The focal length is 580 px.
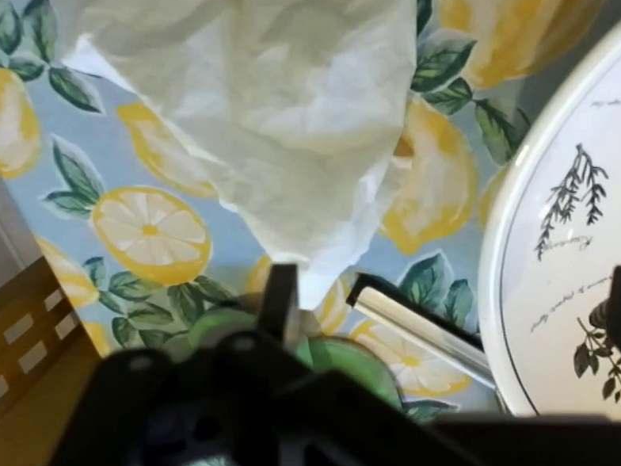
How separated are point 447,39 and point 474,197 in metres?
0.08

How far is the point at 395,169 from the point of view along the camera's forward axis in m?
0.28

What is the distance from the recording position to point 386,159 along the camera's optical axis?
25.9cm

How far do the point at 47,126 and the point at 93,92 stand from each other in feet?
0.14

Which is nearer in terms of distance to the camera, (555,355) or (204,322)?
(555,355)

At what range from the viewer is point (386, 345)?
14.66 inches

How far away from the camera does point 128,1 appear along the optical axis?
0.26 metres

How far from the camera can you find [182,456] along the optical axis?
0.384 ft

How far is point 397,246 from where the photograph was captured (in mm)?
329

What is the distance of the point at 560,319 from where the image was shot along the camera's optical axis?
28.2 cm

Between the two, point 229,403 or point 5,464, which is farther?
point 5,464

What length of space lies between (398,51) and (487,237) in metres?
0.09

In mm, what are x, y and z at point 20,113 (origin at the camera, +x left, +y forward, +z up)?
(169, 350, 70)

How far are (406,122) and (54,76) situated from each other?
7.72 inches

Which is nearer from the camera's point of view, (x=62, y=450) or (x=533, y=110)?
(x=62, y=450)

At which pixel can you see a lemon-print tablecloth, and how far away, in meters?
(100, 145), 0.347 meters

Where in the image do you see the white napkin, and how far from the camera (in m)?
(290, 82), 0.245 m

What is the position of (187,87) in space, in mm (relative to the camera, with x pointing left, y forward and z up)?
(53, 252, 63)

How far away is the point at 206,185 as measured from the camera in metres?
0.34
